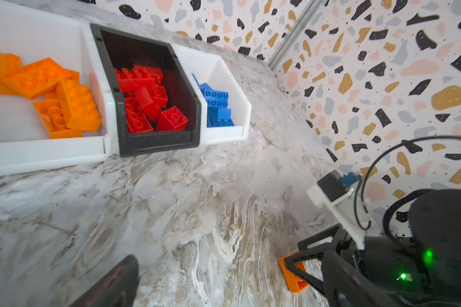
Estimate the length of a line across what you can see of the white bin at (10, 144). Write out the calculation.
True size ≈ 18.8 cm
Edge pixels: (41, 11), (41, 169)
Size in pixels = 169 − 11 = 158 px
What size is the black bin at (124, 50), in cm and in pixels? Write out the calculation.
True size ≈ 18.4 cm
Edge pixels: (139, 36), (165, 150)
Size in pixels = √((165 − 139)² + (150 − 36)²) = 117 px
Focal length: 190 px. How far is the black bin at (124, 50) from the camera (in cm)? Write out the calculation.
Depth = focal length × true size ÷ size in pixels = 190 × 18.4 ÷ 117 = 29.9 cm
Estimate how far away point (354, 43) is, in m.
0.623
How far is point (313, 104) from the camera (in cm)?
73.9
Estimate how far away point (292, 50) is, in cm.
77.3
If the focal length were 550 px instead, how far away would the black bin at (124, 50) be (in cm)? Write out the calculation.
Depth = focal length × true size ÷ size in pixels = 550 × 18.4 ÷ 117 = 86.5 cm
